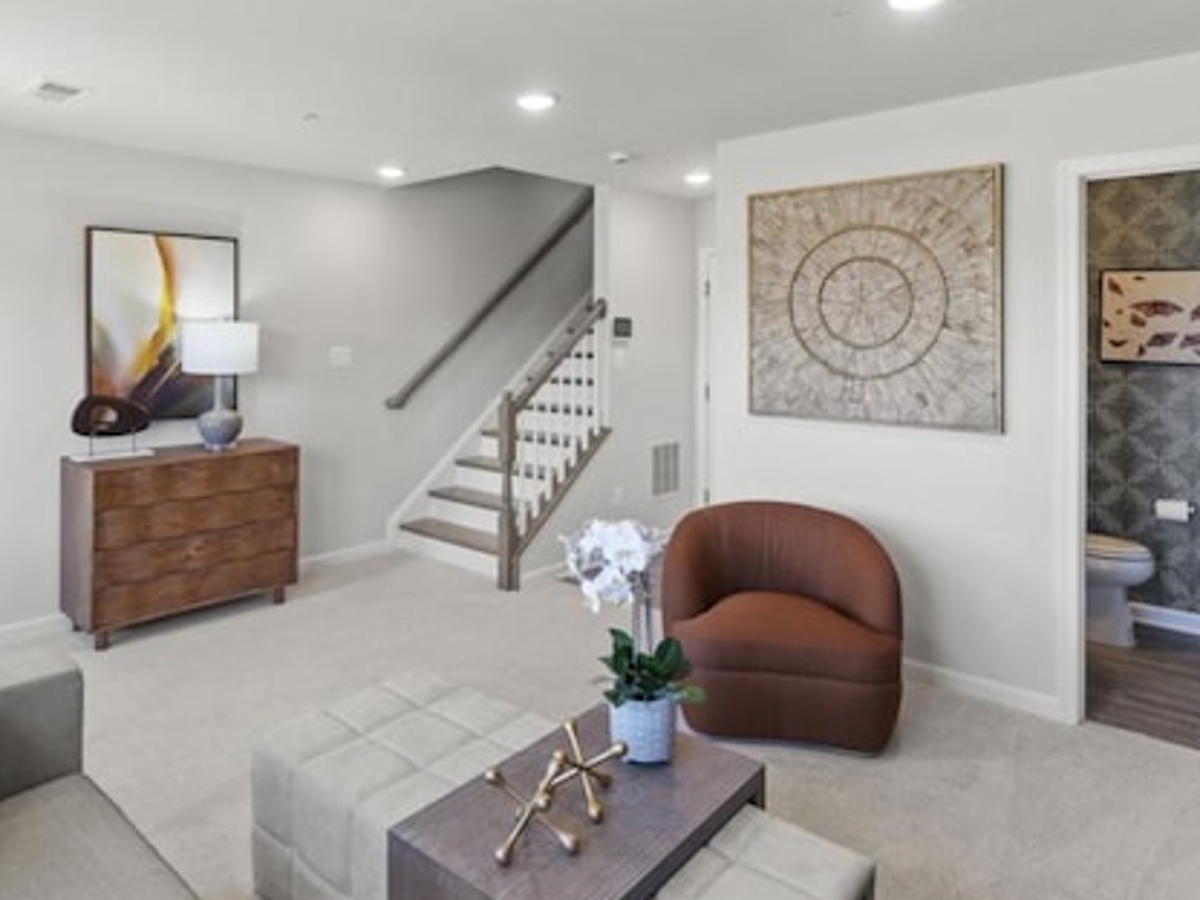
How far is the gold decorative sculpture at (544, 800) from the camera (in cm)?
161.5
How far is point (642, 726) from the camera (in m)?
1.736
